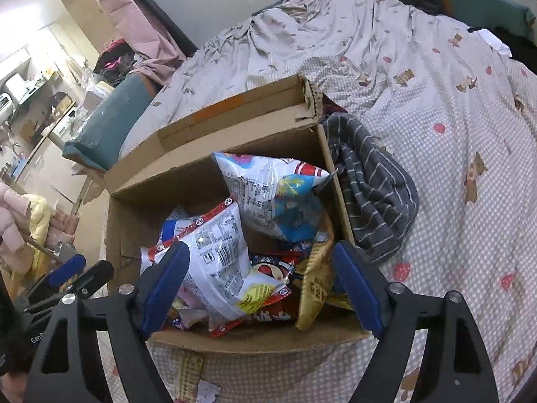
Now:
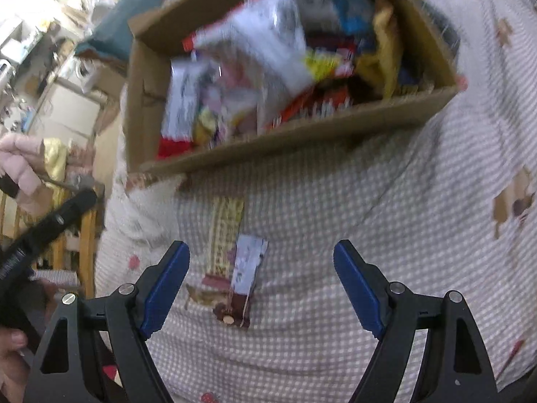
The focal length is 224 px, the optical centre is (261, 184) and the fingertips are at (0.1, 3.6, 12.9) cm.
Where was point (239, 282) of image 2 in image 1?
out of view
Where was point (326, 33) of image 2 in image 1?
[273, 239]
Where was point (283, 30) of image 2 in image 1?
[224, 272]
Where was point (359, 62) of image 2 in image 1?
[294, 283]
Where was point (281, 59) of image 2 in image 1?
[220, 303]
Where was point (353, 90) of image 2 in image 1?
[286, 307]
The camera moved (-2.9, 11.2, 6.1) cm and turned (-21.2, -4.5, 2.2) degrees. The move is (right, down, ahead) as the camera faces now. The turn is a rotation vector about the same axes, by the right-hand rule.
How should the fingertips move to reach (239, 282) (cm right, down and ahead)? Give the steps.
In image 1: out of view, so can't triangulate
Depth ≈ 18.8 cm
Right of the camera ≈ -2.0 cm
Down from the camera ≈ 8.9 cm
From the fingertips = (right, down, depth) − fingertips = (-2.0, 8.9, 18.8) − (0.1, 3.6, 12.9) = (-2.1, 5.3, 5.9) cm
Between the fingers? no
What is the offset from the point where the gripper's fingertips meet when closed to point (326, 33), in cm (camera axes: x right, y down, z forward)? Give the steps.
In image 1: (273, 239)
Lens distortion: too large to triangulate
Depth ≈ 16.8 cm
Right of the camera ≈ 6.0 cm
Down from the camera ≈ -14.0 cm
From the fingertips = (right, down, depth) − fingertips = (6.0, -14.0, 16.8) − (0.1, 3.6, 12.9) = (5.9, -17.6, 3.9) cm
Between the fingers? no
